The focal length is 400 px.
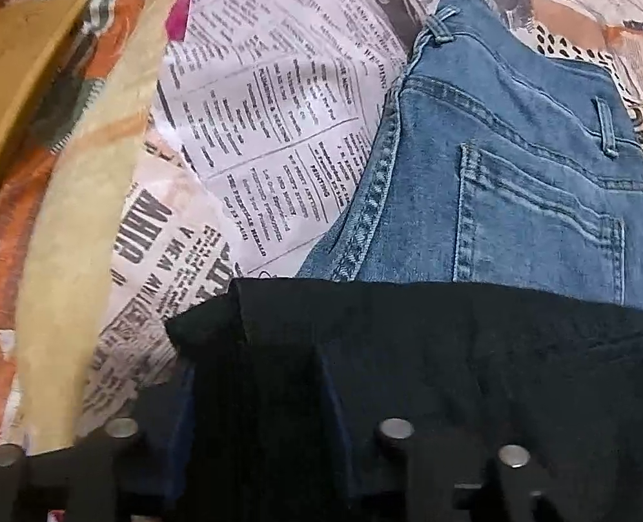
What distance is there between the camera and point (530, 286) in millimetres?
174

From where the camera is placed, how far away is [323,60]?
192 mm

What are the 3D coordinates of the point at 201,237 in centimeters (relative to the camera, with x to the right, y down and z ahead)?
(-5.0, -1.0, 16.1)

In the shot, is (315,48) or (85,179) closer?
(85,179)

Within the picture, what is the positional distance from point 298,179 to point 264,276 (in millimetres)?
49

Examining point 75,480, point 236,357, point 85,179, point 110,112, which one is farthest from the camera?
point 110,112

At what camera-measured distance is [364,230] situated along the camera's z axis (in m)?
0.17

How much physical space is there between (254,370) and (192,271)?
0.06 meters

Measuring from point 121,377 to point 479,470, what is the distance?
0.365ft

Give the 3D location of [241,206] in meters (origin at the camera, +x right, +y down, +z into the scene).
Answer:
(-0.035, -0.024, 0.171)

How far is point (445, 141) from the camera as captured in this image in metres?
0.19

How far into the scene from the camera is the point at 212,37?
0.20 m

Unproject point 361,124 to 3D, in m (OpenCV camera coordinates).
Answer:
(0.022, -0.070, 0.197)

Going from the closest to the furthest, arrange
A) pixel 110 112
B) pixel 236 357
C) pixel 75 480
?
pixel 75 480, pixel 236 357, pixel 110 112

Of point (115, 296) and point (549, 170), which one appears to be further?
point (549, 170)

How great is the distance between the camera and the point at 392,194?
180 mm

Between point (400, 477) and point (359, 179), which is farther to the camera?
point (359, 179)

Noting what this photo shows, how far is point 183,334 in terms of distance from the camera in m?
0.12

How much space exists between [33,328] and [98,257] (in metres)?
0.04

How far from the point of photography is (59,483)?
57 millimetres

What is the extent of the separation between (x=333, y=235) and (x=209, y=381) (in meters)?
0.09

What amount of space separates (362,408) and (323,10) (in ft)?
0.74

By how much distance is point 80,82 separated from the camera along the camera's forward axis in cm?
32.2
